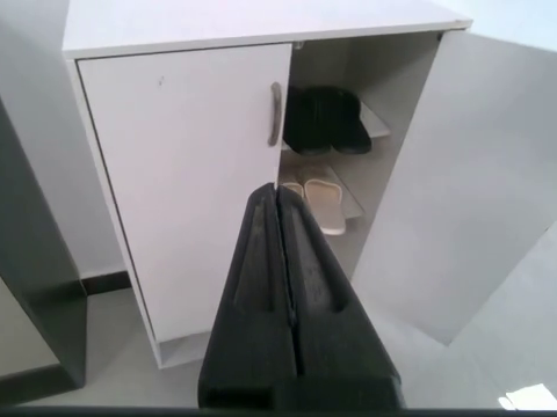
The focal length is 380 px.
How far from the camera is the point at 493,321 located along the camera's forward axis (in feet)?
3.261

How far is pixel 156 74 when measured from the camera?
37.3cm

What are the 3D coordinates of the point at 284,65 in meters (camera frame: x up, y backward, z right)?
(0.154, -0.417, 0.005)

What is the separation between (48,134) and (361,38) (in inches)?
21.89

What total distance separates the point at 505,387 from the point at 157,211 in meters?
0.858

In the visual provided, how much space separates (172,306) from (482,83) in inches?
21.93

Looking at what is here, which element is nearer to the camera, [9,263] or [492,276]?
[9,263]

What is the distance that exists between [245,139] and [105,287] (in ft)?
2.147

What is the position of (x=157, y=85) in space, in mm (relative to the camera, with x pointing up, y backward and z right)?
(125, -380, -124)

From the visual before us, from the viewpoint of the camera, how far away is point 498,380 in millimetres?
894

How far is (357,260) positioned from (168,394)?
0.477 metres

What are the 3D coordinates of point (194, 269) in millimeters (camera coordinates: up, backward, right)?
(-96, -598, -135)

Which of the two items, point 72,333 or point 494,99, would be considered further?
point 72,333

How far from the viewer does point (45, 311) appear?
0.605 m

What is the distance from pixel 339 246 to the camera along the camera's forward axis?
85.8 centimetres

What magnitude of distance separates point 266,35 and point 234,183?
0.625 feet

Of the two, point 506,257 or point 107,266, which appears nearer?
point 506,257

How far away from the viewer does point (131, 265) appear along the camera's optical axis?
1.777ft

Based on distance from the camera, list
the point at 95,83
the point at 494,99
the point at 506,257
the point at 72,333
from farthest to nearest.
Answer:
the point at 72,333 > the point at 506,257 > the point at 494,99 > the point at 95,83

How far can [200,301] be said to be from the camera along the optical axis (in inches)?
26.26

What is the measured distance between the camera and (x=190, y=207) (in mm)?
507

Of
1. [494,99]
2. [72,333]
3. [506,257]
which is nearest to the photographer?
[494,99]

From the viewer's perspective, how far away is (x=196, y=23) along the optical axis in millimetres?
394
